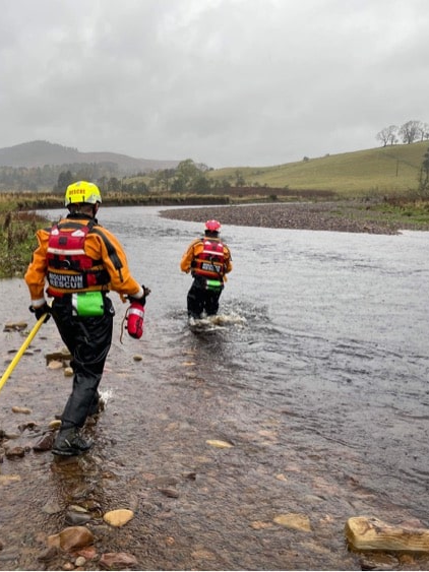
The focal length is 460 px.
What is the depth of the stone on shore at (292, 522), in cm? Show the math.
Edges: (273, 519), (311, 529)
Actual size ~ 40.9 cm
Size in pixels = sqrt((311 - 273)**2 + (529 - 519)**2) = 39 px
Depth = focal length * actual size / size in pixels = 460 * 40.9 / 39 = 482.4 cm
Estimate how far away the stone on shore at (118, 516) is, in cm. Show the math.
Edges: (103, 519), (133, 513)
Actual size ~ 32.0 cm
Size in pixels = sqrt((133 - 103)**2 + (519 - 513)**2) = 31 px
Depth = focal length * actual size / size in pixels = 460 * 32.0 / 31 = 474.8 cm
